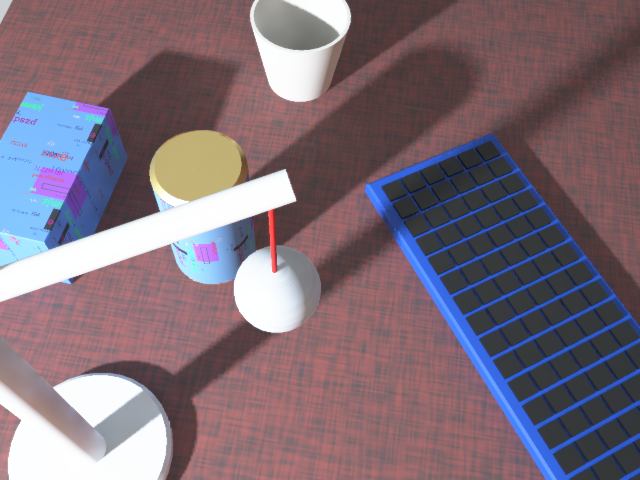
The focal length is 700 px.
Input: What's the camera depth reading for the can at (196, 177) in metres? No need to be exact. Format: JSON
Output: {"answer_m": 0.47}
Input: Compare the depth of the cup at (300, 33) and the ball at (277, 290); which is closer to the camera? Format: JSON
Output: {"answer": "ball"}
Input: Work out how far the box at (55, 174) is from the camera's viewpoint. (in metres) No need to be exact. Format: JSON
Output: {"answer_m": 0.53}
Input: How far is the spot at pixel (182, 36) away from the ball at (277, 290) in metres? No need to be exact. Format: JSON
Output: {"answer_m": 0.44}
Input: please estimate depth for the spot at pixel (460, 19)
(in metres) No need to be exact. Format: JSON
Output: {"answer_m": 0.71}
Input: how far away is the spot at pixel (481, 202) from the camera in this shot
(in metres) No need to be exact. Format: JSON
Output: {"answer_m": 0.59}
